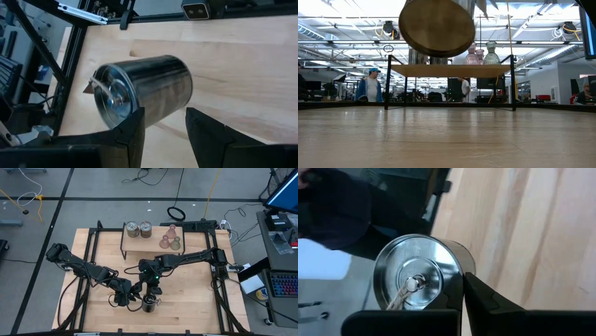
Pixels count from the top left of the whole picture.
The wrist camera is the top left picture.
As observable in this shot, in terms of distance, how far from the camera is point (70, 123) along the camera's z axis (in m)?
0.509

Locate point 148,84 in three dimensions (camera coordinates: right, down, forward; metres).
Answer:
(-0.002, -0.002, 0.137)

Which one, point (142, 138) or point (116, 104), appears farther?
point (116, 104)

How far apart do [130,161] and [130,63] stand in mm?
101

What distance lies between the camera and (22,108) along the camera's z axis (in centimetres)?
46.0

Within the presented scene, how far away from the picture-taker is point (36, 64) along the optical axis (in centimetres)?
72.1

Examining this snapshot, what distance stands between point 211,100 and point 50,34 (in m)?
2.049

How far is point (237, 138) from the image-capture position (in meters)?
0.062

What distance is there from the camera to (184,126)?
0.918ft

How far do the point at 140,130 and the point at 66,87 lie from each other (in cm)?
54.2

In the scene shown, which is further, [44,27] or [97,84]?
[44,27]

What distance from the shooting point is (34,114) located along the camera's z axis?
491mm

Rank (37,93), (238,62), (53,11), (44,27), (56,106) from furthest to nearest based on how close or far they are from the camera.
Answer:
1. (44,27)
2. (37,93)
3. (56,106)
4. (53,11)
5. (238,62)

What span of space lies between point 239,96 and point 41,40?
0.520 metres

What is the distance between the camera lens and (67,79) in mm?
537

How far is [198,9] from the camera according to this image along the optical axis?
0.264 m

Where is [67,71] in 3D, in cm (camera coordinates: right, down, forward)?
(-30.2, -5.2, 54.9)
